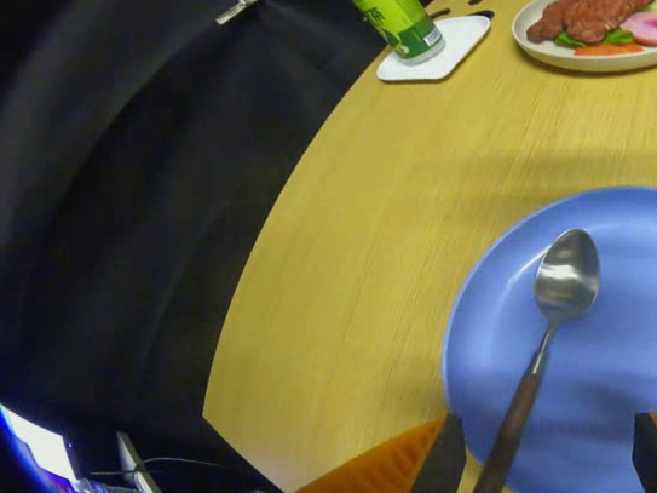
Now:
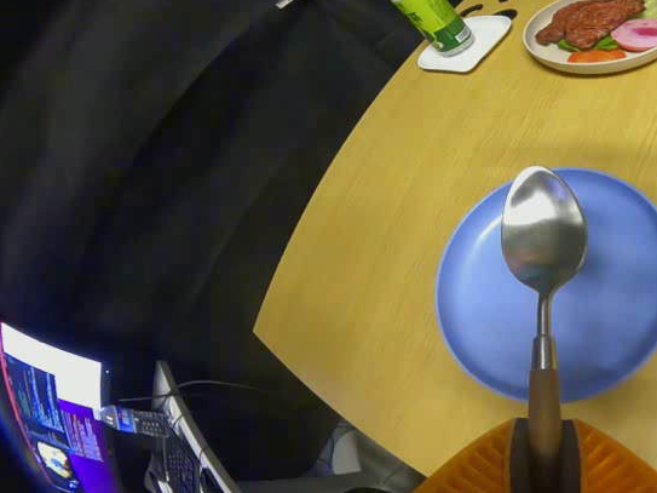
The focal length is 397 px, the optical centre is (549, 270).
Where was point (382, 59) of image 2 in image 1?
[332, 80]
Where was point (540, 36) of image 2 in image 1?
[532, 32]
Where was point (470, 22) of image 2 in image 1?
[439, 24]
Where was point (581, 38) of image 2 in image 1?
[587, 30]
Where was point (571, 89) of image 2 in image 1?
[584, 90]
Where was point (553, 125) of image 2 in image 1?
[571, 131]
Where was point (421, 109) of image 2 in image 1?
[387, 126]
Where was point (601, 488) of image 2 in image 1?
on the gripper
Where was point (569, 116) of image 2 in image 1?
[590, 120]
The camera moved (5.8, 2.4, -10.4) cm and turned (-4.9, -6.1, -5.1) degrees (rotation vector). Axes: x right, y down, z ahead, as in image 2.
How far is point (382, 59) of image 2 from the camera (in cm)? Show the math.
In image 1: (332, 80)
Lens distortion: too large to triangulate
Depth by eye ≈ 79.9 cm
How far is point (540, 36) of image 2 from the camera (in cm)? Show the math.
In image 1: (532, 32)
Lens distortion: too large to triangulate
Depth by eye ≈ 43.0 cm
